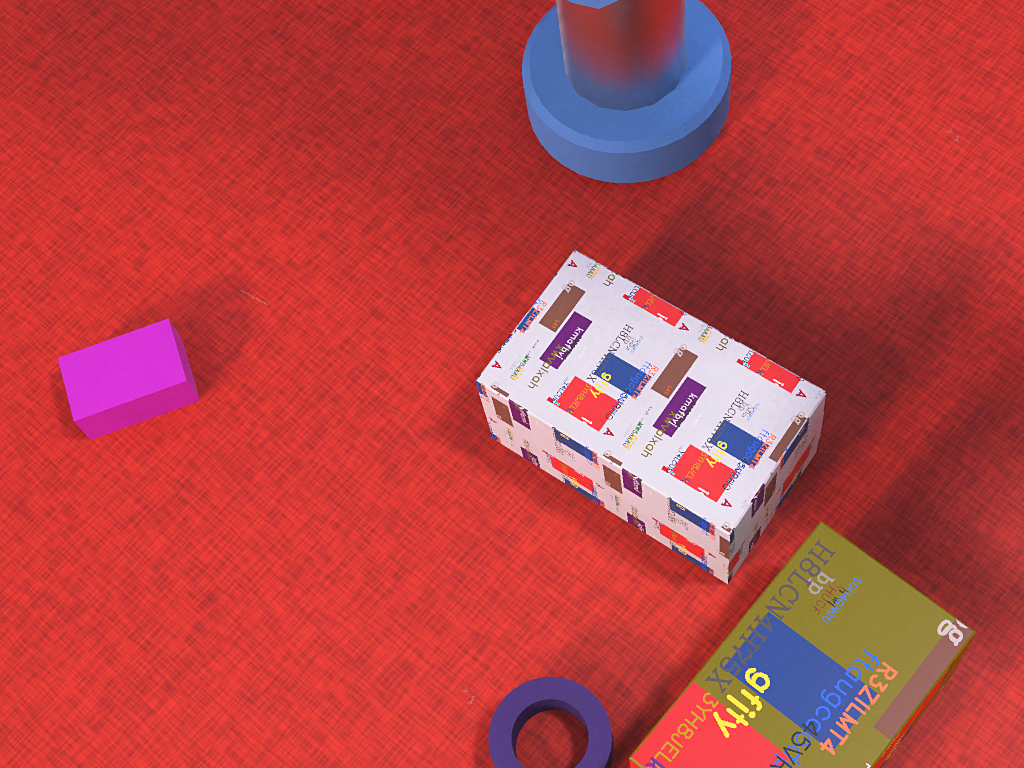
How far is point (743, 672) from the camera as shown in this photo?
0.642 m

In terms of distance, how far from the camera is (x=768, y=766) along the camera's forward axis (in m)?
0.626

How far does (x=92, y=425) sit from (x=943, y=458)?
1.271 ft

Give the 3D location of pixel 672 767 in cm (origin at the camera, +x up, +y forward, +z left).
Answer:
(-14.5, 63.0, -6.1)

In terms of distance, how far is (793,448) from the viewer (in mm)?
684

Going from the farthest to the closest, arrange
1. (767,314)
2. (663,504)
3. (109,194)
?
(109,194) > (767,314) > (663,504)

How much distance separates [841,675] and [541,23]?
13.97 inches

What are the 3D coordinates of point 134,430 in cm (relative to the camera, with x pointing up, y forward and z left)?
(-2.2, 78.2, 17.8)

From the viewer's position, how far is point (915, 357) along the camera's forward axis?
756mm

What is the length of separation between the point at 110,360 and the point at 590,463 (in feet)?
0.775

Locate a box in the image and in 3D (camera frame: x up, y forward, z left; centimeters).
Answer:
(652, 413), at (-1.2, 68.7, -5.8)

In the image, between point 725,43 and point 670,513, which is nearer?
point 670,513

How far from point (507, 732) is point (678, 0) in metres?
0.326

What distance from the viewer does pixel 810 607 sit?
25.58 inches

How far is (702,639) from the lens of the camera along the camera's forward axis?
2.338 ft

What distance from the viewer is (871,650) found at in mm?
640

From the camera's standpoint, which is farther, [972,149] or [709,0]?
[709,0]

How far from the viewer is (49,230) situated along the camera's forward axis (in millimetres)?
833
